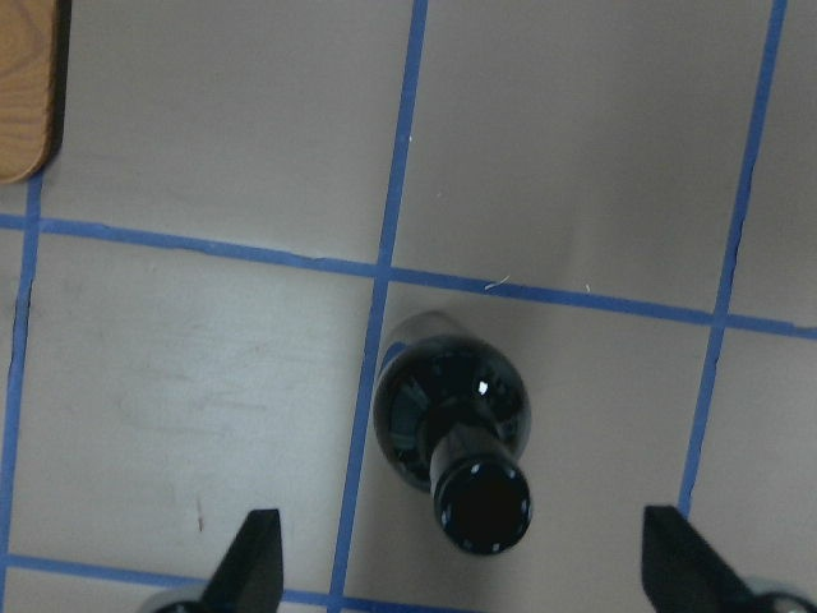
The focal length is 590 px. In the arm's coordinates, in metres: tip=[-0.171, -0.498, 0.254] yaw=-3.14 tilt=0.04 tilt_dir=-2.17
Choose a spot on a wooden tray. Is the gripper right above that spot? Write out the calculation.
Wooden tray: at (32, 24)
Where the gripper would land: (454, 504)
Offset right in the image ≈ -0.258 m
Offset up in the image ≈ 0.230 m
Image right, in the arm's axes = (cos(yaw), sin(yaw)) = (cos(-3.14), sin(-3.14)) = (-1.000, -0.002)
Image up, in the arm's axes = (-sin(yaw), cos(yaw)) = (0.002, -1.000)
Move = offset right × image right + offset up × image up = -0.258 × (-1.000, -0.002) + 0.230 × (0.002, -1.000) = (0.258, -0.229) m
Goal = tip + move = (-0.171, -0.498) + (0.258, -0.229) = (0.087, -0.727) m
Distance to move = √(0.258² + (-0.229)²) = 0.345 m
Lined up (within 0.02 m)? 0.345 ≥ 0.02, so no
